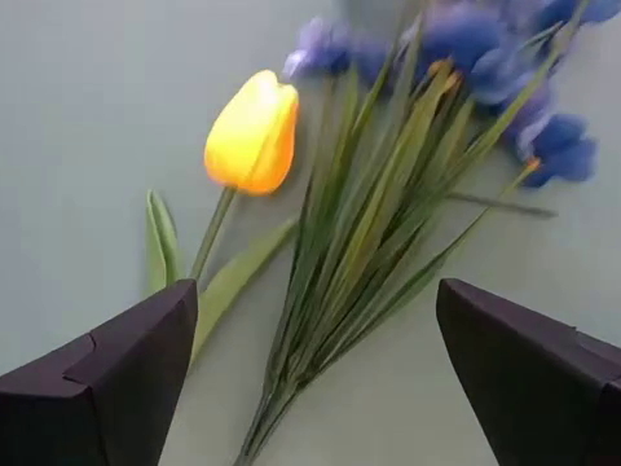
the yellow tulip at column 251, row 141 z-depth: 154 millimetres
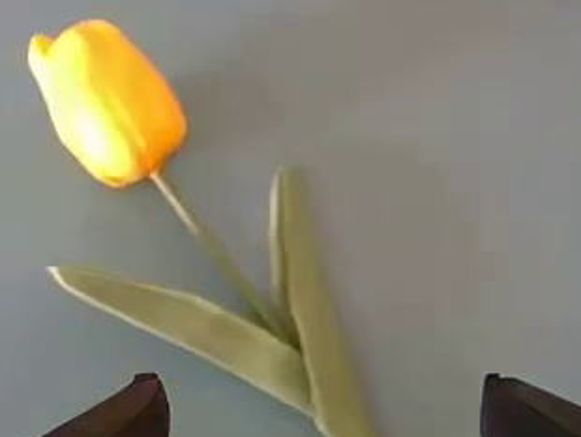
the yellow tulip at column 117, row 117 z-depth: 166 millimetres
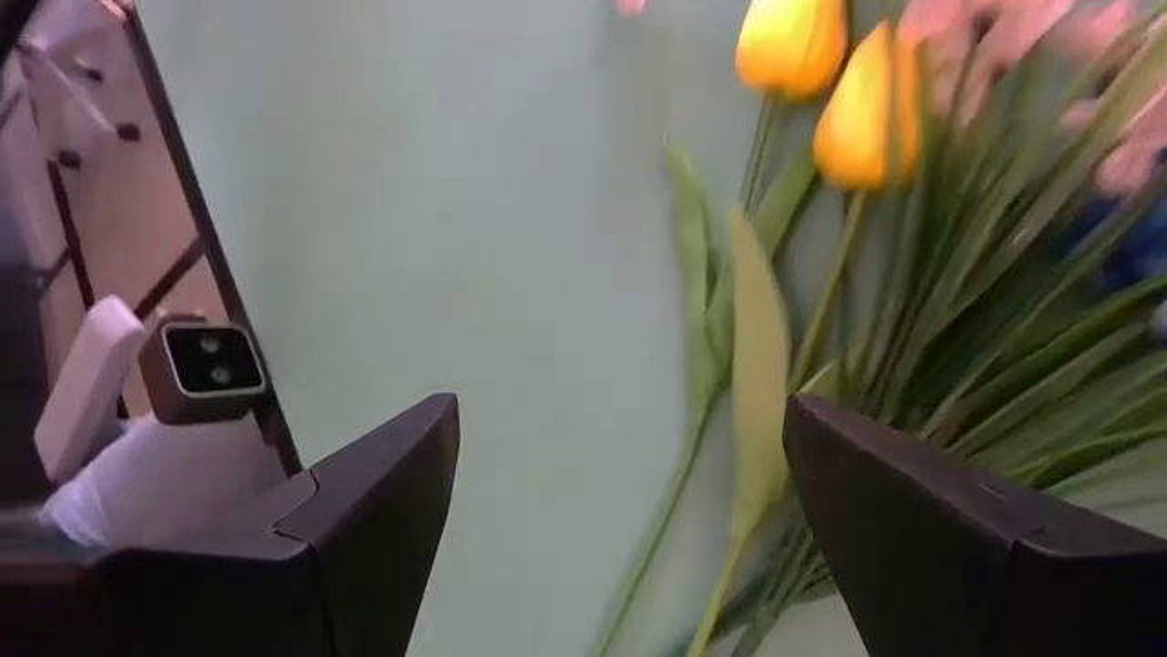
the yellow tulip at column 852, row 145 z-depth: 172 millimetres
